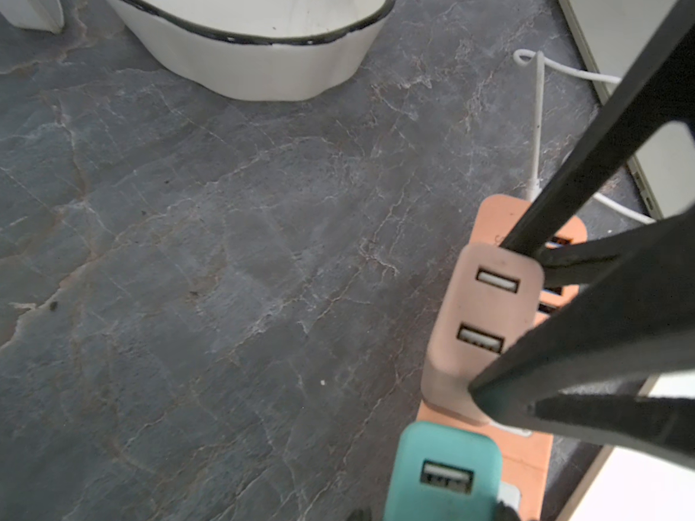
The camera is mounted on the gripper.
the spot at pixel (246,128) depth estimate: 20.6 centimeters
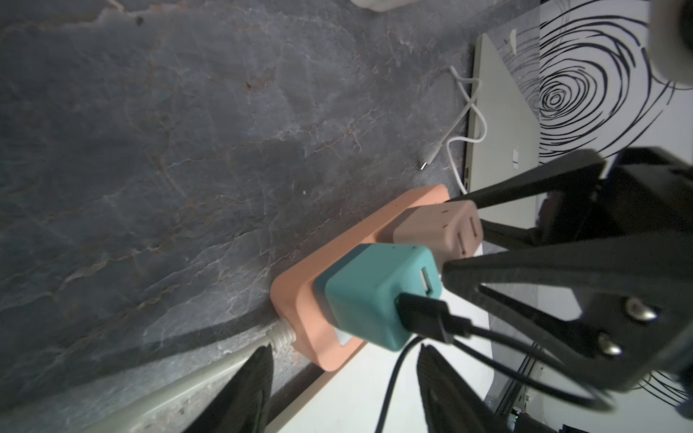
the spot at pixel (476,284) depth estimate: 11.3 centimeters
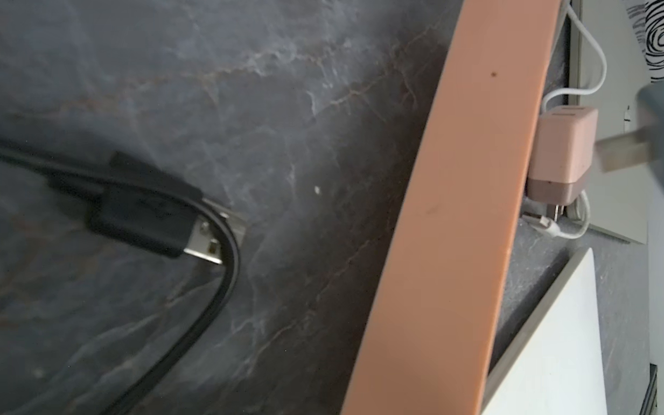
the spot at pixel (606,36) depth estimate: 28.4 centimeters
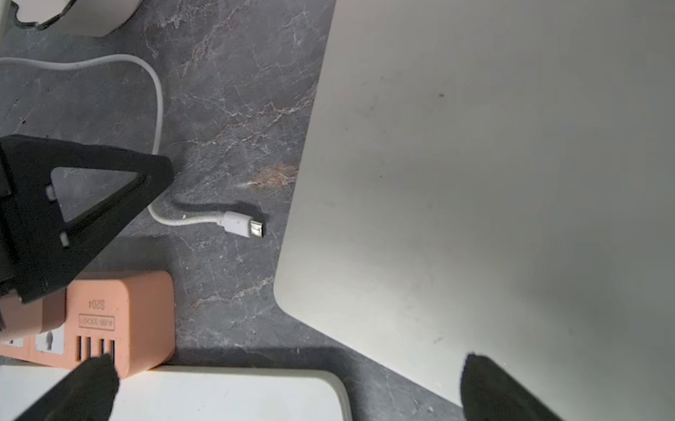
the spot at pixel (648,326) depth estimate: 12.1 centimeters
